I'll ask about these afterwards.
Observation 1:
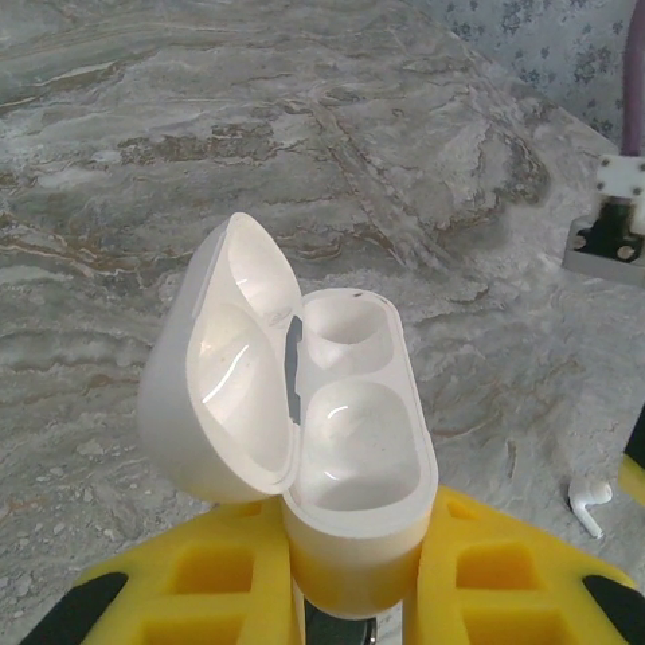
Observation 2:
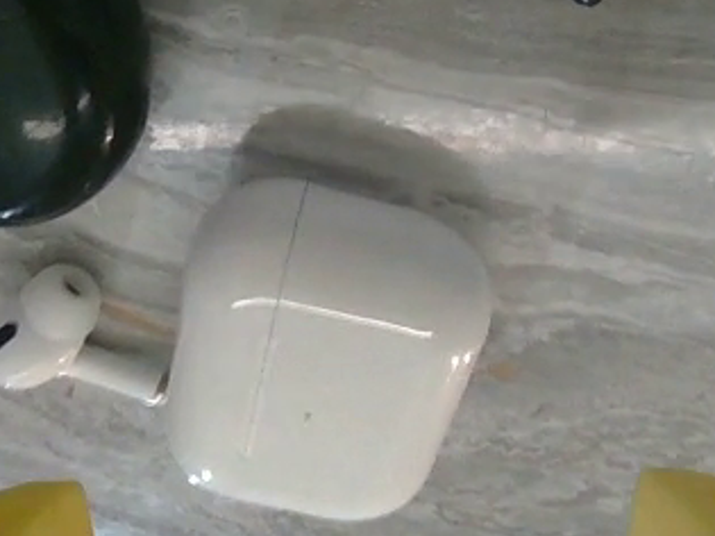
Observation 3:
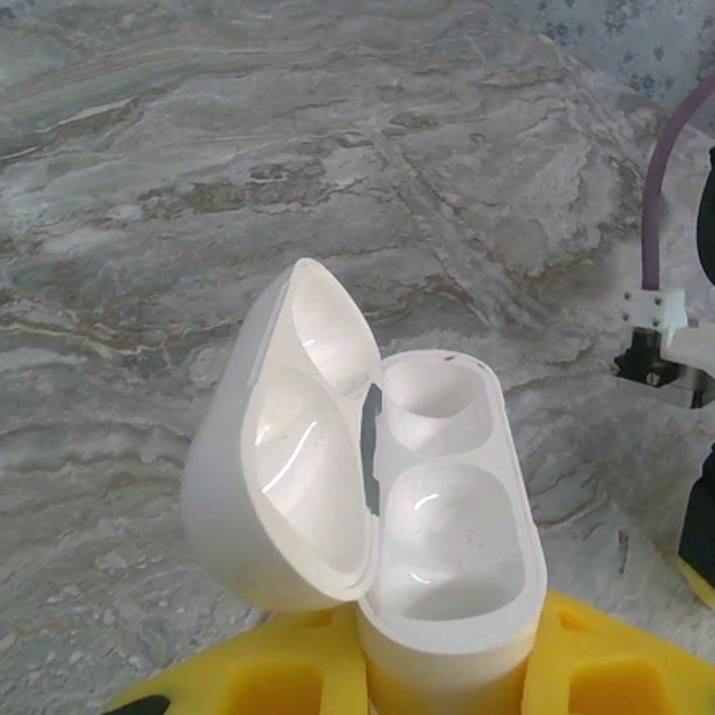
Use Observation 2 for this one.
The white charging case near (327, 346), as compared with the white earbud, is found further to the right in the image.
